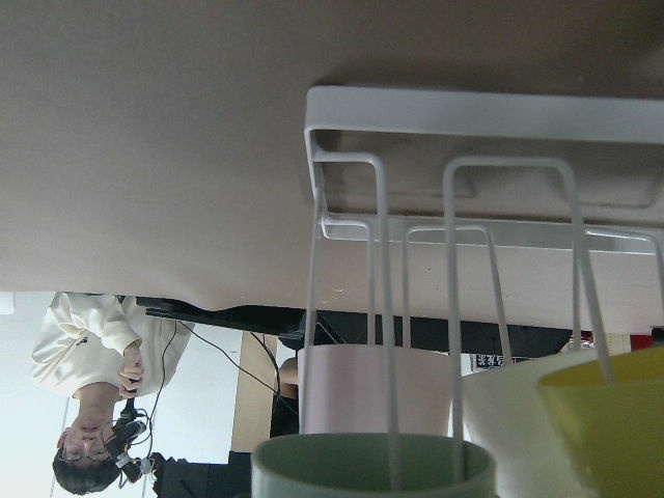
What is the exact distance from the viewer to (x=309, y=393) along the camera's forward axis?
0.223m

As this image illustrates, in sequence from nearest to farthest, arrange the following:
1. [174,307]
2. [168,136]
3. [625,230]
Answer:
[168,136] < [625,230] < [174,307]

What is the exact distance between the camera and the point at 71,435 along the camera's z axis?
1.433 metres

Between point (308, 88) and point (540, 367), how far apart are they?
0.432 ft

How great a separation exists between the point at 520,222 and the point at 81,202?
25.7cm

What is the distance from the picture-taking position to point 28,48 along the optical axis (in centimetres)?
14.7

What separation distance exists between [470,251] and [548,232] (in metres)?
0.074

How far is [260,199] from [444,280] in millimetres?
236

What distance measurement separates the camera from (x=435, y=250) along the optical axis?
1.132 feet

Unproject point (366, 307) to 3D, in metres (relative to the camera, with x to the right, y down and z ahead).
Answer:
(0.046, 0.076, 0.656)

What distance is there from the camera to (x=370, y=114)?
154mm

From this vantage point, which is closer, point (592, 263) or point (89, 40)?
point (89, 40)

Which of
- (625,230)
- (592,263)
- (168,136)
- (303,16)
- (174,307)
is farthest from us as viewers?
(174,307)

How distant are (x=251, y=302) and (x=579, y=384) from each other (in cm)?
54.3

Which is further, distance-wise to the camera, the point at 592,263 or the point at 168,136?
the point at 592,263

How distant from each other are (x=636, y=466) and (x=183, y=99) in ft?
0.588

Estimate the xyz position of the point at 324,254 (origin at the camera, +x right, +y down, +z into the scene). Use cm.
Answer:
(-0.7, 0.2, 37.6)

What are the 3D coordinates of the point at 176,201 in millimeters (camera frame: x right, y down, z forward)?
(-90, -29, 279)

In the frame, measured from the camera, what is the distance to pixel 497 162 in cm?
18.7

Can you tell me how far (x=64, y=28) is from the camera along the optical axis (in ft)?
0.450

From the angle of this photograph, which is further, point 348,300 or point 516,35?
point 348,300

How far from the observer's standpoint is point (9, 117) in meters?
0.191

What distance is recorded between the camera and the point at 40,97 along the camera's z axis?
175mm
